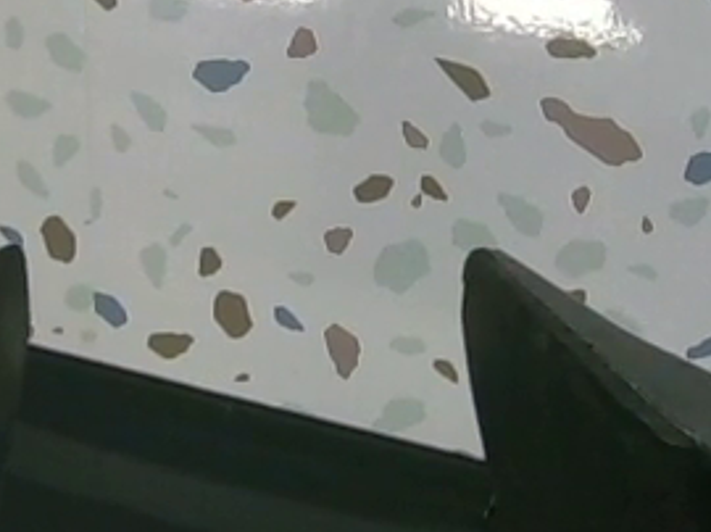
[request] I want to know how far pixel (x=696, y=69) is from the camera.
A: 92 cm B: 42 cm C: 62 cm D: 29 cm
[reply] D
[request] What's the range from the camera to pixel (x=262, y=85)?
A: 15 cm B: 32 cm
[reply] B
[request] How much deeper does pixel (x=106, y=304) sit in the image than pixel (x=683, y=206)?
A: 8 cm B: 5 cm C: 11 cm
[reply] A
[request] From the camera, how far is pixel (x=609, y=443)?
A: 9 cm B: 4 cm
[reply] A
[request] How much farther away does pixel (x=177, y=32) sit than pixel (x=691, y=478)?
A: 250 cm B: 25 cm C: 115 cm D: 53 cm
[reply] B
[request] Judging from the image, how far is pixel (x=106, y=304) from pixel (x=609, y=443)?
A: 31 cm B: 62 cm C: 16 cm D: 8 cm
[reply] A
